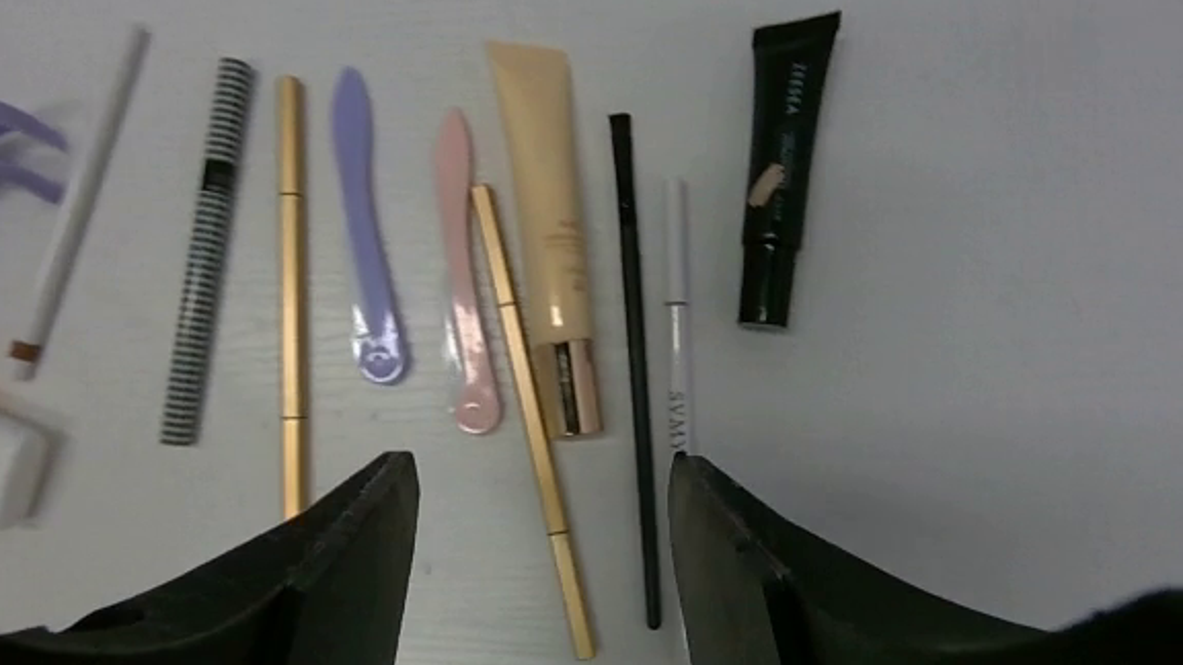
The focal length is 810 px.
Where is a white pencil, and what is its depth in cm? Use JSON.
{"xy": [83, 187], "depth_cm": 27.0}
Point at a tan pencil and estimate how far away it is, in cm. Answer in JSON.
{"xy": [485, 202], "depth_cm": 25.8}
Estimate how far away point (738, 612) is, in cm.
9.7
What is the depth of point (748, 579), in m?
0.091
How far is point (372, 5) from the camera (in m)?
0.269
